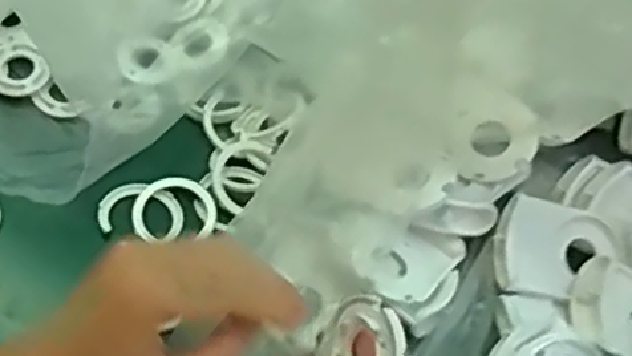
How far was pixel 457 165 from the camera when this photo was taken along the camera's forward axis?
0.512 meters

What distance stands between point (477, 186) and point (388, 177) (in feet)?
0.234

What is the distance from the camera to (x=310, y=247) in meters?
0.462

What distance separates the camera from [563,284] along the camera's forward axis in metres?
0.500

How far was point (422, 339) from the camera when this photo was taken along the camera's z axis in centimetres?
45.5

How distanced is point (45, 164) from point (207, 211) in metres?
0.110

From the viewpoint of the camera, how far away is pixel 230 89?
1.705ft

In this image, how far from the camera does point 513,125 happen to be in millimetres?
508

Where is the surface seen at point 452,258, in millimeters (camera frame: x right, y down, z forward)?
(81, 49, 493)

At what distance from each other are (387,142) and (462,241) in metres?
0.083

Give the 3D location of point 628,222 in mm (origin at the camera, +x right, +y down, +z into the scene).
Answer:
(188, 28, 516)

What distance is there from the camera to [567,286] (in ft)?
1.640

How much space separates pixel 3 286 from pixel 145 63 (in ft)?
0.607

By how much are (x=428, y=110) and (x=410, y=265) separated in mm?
92

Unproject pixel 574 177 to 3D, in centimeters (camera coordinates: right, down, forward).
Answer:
(16.4, 0.0, 54.1)

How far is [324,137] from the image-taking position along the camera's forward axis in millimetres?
446

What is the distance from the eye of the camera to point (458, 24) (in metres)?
0.432
